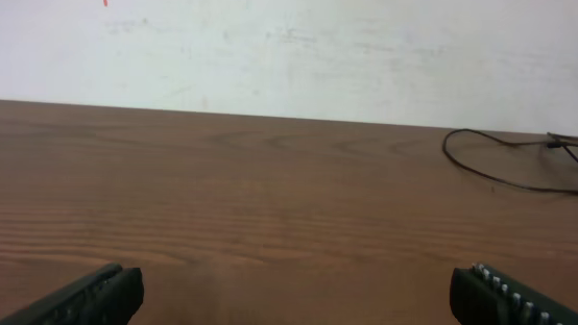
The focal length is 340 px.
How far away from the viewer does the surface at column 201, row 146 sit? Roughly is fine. Approx. 502 mm
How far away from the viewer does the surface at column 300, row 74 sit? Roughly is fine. Approx. 587 mm
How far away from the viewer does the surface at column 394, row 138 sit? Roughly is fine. Approx. 601 mm
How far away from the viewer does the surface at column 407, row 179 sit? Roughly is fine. Approx. 481 mm
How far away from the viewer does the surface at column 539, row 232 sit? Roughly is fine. Approx. 404 mm
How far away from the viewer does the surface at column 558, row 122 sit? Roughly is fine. Approx. 683 mm
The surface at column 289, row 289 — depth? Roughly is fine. Approx. 298 mm
